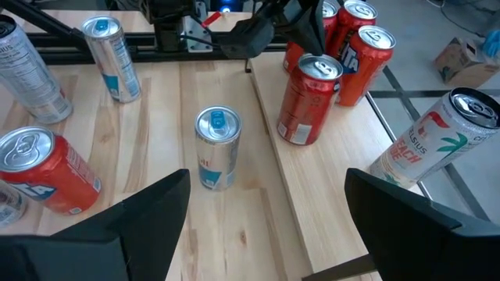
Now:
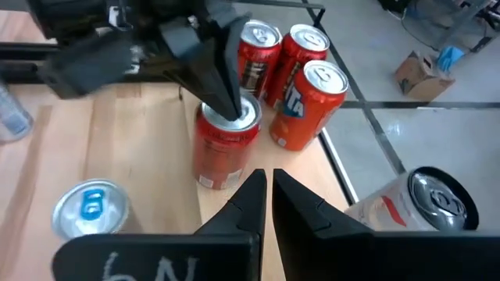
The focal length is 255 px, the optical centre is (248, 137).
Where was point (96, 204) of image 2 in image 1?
[220, 120]
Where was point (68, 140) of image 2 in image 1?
[166, 102]
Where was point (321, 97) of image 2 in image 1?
[373, 53]
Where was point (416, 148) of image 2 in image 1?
hidden
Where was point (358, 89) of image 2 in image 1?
[394, 79]
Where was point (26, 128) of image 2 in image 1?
[138, 92]
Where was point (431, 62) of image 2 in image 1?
[476, 48]
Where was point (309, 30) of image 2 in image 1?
[359, 4]
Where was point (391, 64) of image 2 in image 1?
[430, 53]
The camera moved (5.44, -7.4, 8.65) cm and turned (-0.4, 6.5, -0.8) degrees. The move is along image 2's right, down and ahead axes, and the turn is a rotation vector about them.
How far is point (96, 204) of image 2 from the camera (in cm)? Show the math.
Same point in image 1: (220, 120)
Lens distortion: small
Corrected for the turn = (220, 120) rotated by (0.4, -6.5, 0.8) degrees = (190, 117)
Disparity in x = 190 - 96 = 94 px
Pixels from centre = 190 - 248 = -58 px
Depth = (focal length * move right - pixels from centre * move ahead) / disparity = (255 * 5.44 - (-58) * 8.65) / 94 = (1387.2 - (-501.7)) / 94 = 1888.9 / 94 = 20.1 cm
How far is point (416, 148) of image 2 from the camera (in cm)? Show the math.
Same point in image 1: hidden, so can't triangulate
Depth: about 170.7 cm
